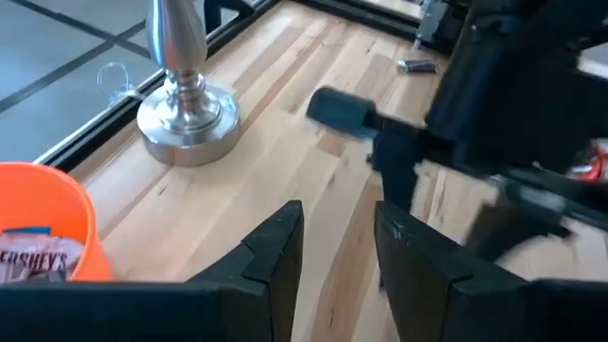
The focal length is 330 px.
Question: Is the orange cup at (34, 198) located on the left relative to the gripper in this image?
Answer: Yes.

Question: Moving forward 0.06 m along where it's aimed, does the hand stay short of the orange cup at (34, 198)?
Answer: Yes.

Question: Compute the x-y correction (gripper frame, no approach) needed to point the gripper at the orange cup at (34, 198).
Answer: Left: 0.241 m; down: 0.067 m.

